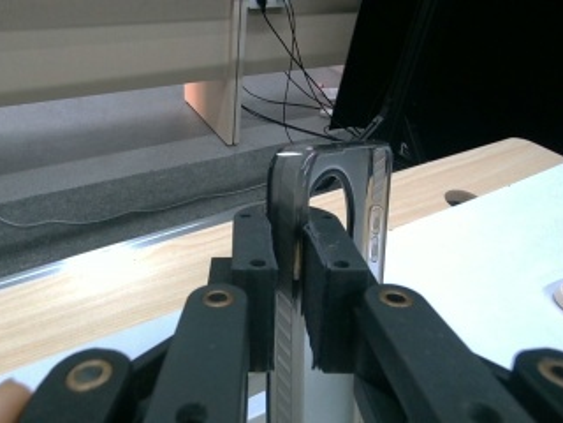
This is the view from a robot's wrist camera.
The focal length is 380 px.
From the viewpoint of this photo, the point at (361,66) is 1.43 m away.
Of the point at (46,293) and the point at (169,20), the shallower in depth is the point at (46,293).
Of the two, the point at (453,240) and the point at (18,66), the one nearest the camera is the point at (453,240).
